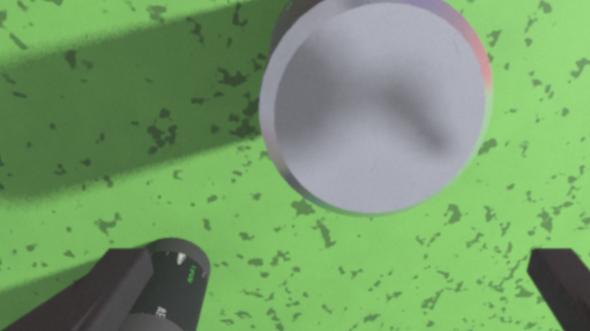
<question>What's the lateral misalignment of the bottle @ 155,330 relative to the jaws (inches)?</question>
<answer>3.3 in left</answer>
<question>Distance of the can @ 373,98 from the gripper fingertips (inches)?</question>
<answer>1.7 in</answer>
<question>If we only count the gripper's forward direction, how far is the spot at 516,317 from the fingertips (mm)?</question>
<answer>169 mm</answer>
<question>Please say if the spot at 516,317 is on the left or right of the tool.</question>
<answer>right</answer>
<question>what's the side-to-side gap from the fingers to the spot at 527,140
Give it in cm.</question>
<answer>11.4 cm right</answer>
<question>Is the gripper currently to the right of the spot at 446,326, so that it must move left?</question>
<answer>nope</answer>
